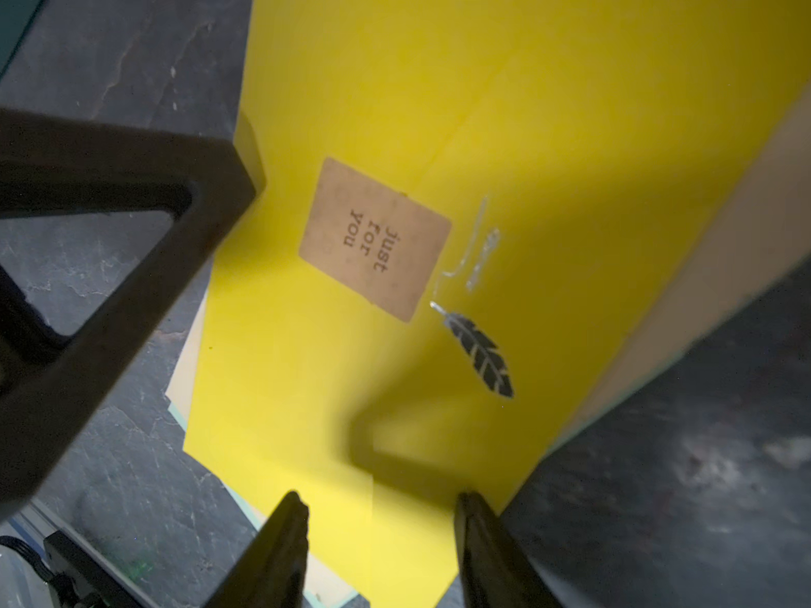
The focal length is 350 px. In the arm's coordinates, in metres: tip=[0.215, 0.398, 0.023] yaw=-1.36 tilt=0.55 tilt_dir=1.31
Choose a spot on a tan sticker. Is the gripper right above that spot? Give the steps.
Tan sticker: at (374, 237)
Spot straight below the gripper: (402, 489)
Offset right in the picture ≈ -0.007 m
Offset up in the picture ≈ 0.068 m
Picture right, in the arm's axes = (cos(yaw), sin(yaw)) = (cos(-1.36), sin(-1.36)) = (0.209, -0.978)
Picture up, in the arm's axes = (-sin(yaw), cos(yaw)) = (0.978, 0.209)
Move = offset right · picture right + offset up · picture up = -0.007 · (0.209, -0.978) + 0.068 · (0.978, 0.209) = (0.065, 0.021) m
Target = tip + move = (0.215, 0.398) + (0.065, 0.021) = (0.280, 0.419) m
Distance to move = √(0.065² + 0.021²) = 0.068 m
Lined up (within 0.02 m)? 0.068 ≥ 0.02, so no
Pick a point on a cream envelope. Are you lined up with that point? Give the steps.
Cream envelope: at (779, 203)
Spot straight below the gripper: (402, 489)
Offset right in the picture ≈ 0.066 m
Offset up in the picture ≈ 0.074 m
Picture right, in the arm's axes = (cos(yaw), sin(yaw)) = (cos(-1.36), sin(-1.36)) = (0.209, -0.978)
Picture up, in the arm's axes = (-sin(yaw), cos(yaw)) = (0.978, 0.209)
Move = offset right · picture right + offset up · picture up = 0.066 · (0.209, -0.978) + 0.074 · (0.978, 0.209) = (0.086, -0.049) m
Target = tip + move = (0.215, 0.398) + (0.086, -0.049) = (0.301, 0.349) m
Distance to move = √(0.086² + (-0.049)²) = 0.099 m
Lined up (within 0.02 m)? 0.099 ≥ 0.02, so no
